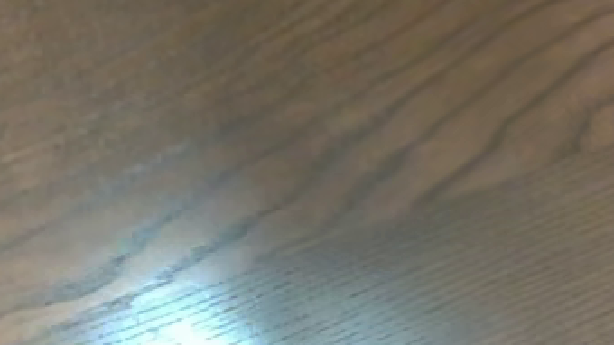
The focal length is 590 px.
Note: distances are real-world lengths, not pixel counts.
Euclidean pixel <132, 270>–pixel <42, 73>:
10 centimeters
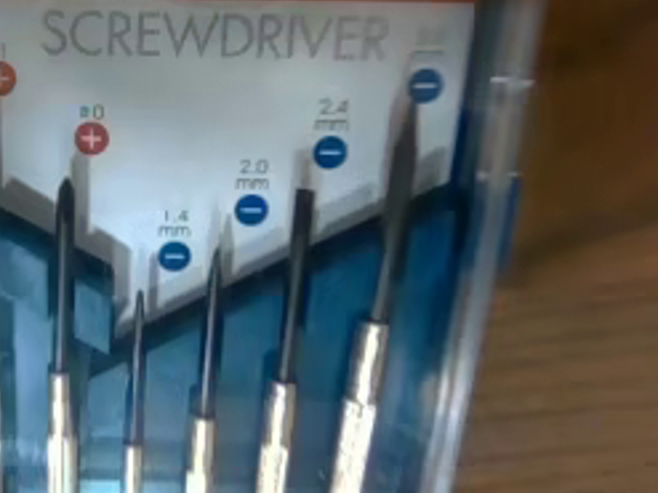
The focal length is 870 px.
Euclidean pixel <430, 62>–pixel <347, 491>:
6 centimeters
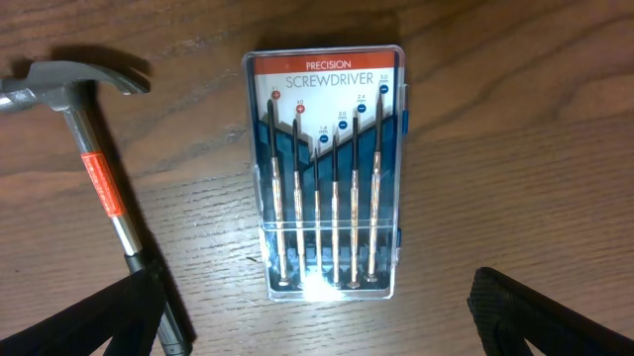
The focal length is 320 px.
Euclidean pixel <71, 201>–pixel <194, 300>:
9 centimeters
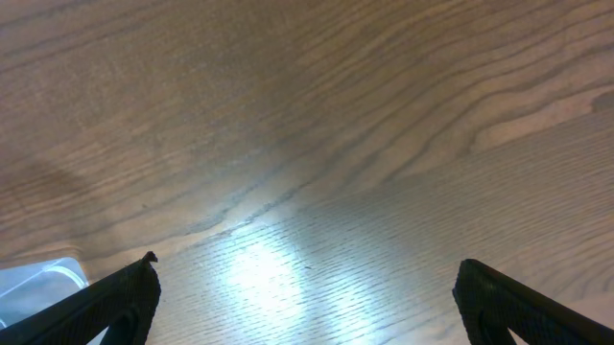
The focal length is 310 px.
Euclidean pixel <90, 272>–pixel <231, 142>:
19 centimeters
